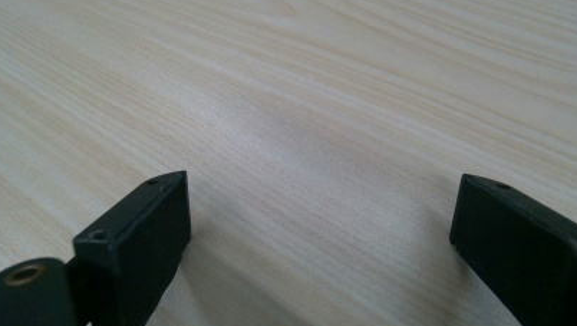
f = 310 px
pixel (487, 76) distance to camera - 0.133 m
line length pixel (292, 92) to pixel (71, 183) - 0.089 m
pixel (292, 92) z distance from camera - 0.130 m
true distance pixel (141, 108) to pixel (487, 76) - 0.146 m
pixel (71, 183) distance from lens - 0.111 m
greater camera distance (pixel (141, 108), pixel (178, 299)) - pixel (141, 108)
